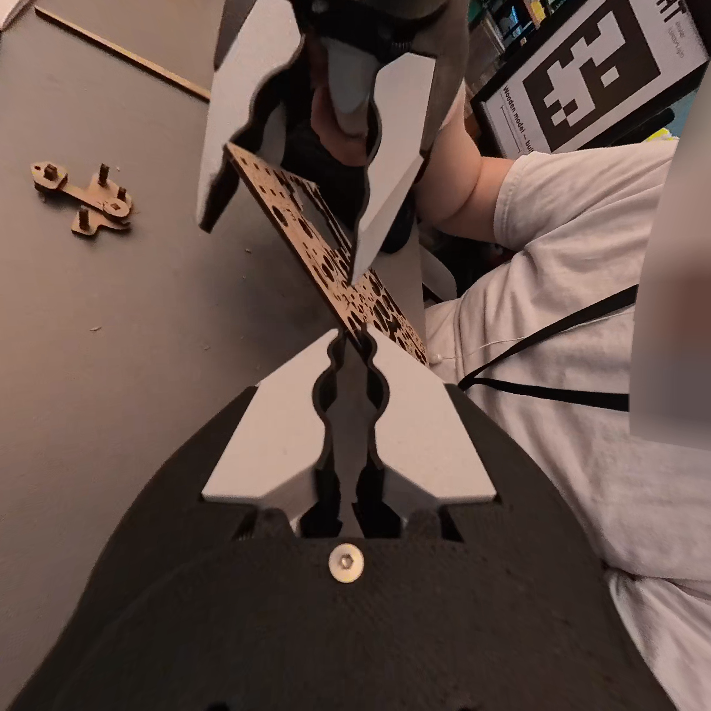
- What's the camera depth reading for the spot at pixel (615, 284) in inches?
- The spot at pixel (615, 284) has a depth from the camera of 11.1 inches.
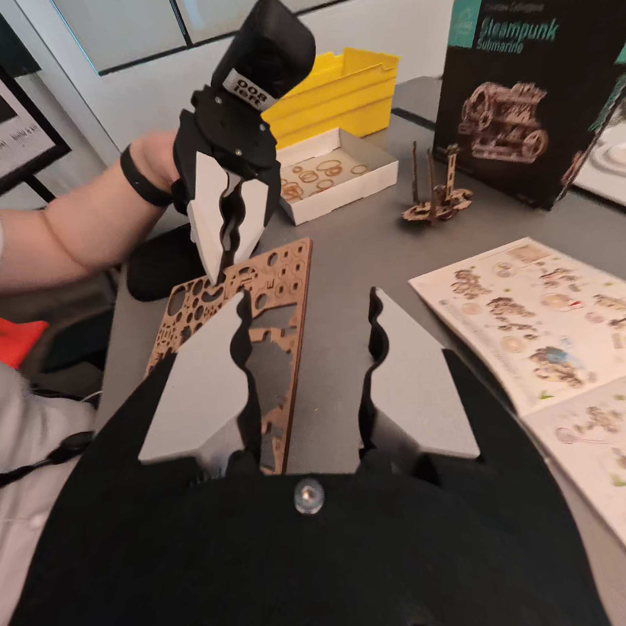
- What's the camera depth reading for the spot at pixel (7, 471) in inches?
- The spot at pixel (7, 471) has a depth from the camera of 9.3 inches.
